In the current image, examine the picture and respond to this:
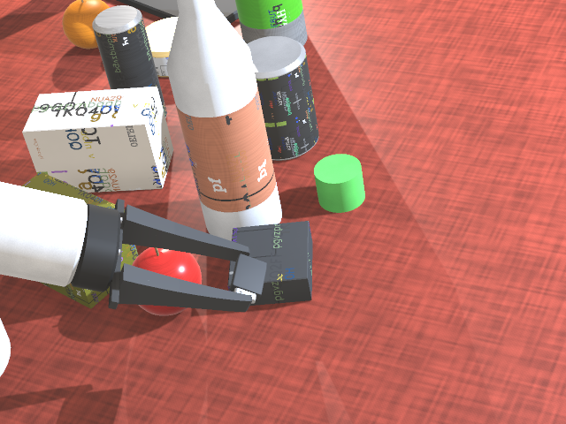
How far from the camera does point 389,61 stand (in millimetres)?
1361

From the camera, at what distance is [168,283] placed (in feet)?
3.00

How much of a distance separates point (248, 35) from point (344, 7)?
14.2cm

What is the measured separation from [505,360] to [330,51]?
1.715 feet

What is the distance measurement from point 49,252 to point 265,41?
0.42 meters

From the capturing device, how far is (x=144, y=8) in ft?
5.00

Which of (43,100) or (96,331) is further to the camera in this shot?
(43,100)

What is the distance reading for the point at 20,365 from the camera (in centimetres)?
107.4

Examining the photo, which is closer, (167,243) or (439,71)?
(167,243)

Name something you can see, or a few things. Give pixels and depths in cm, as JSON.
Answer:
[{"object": "can", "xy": [126, 49], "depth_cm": 125.5}, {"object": "box", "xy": [281, 259], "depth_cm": 108.8}]

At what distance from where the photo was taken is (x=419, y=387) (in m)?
0.98

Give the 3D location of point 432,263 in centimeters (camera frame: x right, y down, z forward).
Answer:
(13.6, 4.7, 109.5)

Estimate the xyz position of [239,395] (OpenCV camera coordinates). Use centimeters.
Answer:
(-3.7, 15.4, 100.8)

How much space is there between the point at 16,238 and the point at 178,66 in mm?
245

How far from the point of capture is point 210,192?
3.684ft

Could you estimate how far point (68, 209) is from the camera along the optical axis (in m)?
0.90

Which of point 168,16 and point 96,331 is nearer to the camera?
point 96,331

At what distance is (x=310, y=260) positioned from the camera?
3.634 feet
